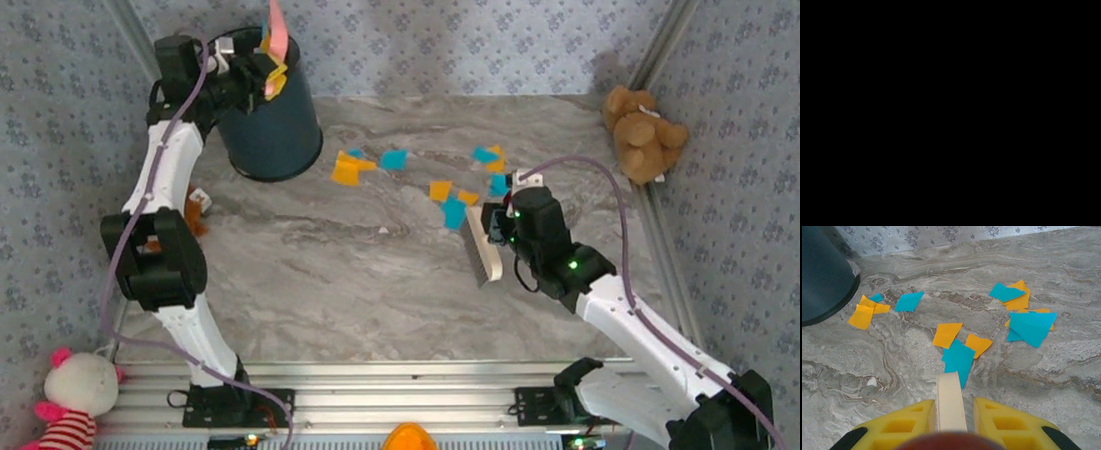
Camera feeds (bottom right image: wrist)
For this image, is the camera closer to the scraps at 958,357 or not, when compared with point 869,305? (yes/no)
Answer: Yes.
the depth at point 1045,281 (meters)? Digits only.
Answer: 0.373
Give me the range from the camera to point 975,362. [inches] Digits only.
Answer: 12.4
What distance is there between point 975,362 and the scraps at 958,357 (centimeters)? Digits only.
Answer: 3.2
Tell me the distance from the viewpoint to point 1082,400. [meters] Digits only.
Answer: 0.250
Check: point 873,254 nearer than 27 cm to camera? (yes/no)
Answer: No.
